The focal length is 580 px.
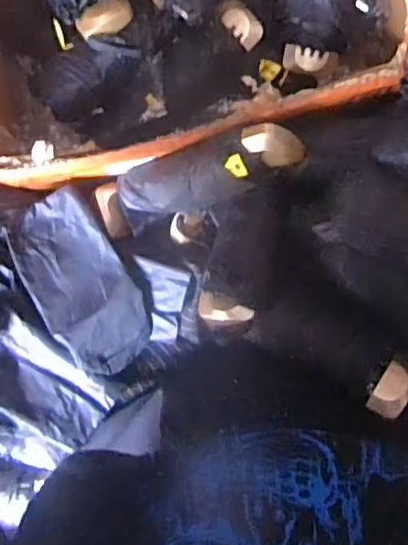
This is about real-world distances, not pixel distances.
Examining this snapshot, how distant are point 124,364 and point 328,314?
19.1cm

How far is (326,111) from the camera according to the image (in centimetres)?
44.5

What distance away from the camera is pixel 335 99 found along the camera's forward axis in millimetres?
450

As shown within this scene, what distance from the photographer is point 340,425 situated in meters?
0.486

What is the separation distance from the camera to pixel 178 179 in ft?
1.559

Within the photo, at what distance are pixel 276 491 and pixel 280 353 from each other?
169mm

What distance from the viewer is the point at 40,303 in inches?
20.46

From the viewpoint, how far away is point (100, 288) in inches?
20.67

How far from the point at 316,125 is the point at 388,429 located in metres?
0.247

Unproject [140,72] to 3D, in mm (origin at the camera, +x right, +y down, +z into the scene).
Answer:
(-62, -194, 554)

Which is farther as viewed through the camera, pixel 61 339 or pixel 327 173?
pixel 61 339

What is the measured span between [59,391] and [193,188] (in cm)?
22.1

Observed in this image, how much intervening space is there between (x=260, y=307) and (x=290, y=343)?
40 mm

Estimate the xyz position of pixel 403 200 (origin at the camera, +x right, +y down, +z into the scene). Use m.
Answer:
(0.154, -0.056, 0.454)

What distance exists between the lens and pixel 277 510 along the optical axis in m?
0.317

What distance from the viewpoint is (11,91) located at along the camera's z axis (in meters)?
0.583

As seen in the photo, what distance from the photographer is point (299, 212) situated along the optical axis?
1.533ft

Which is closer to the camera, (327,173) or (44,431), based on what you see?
(327,173)

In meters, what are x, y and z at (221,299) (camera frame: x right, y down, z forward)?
(0.014, 0.021, 0.475)

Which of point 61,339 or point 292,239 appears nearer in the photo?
point 292,239

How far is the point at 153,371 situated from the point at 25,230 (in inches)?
7.01
